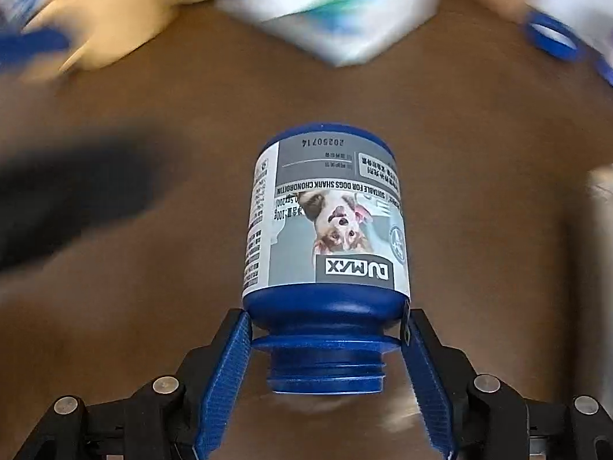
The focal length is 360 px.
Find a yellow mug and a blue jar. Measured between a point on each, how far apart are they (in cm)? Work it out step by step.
Yellow mug: at (110, 8), depth ≈ 20.2 cm
Blue jar: at (326, 259), depth ≈ 10.4 cm
Difference across the image ≈ 24.4 cm
Depth difference = 20.2 − 10.4 = 9.8 cm
Distance = √(difference across the image² + depth difference²) = √(24.4² + 9.8²) = 26.3 cm
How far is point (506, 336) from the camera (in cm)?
15.9
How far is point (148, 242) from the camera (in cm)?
18.0
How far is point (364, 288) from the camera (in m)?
0.10
